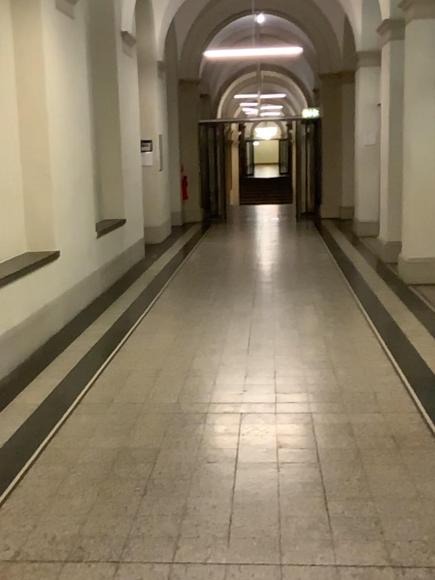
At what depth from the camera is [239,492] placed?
378cm

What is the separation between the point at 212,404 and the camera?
4994mm

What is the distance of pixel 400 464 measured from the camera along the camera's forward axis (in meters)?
4.06

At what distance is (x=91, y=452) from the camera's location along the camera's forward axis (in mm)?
4294
